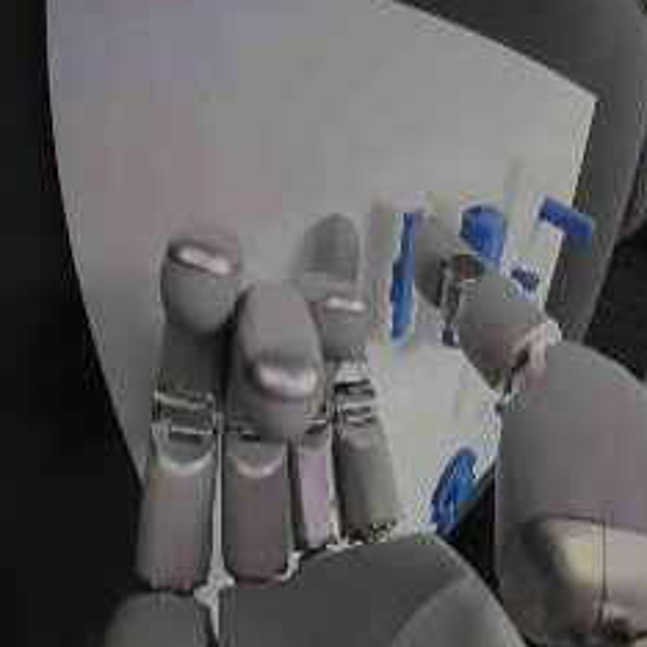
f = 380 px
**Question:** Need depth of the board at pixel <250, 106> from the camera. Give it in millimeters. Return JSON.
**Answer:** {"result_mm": 109}

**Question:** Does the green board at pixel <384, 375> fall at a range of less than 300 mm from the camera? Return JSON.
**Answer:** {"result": null}

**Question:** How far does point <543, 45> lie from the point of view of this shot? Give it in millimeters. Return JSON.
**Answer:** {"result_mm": 188}

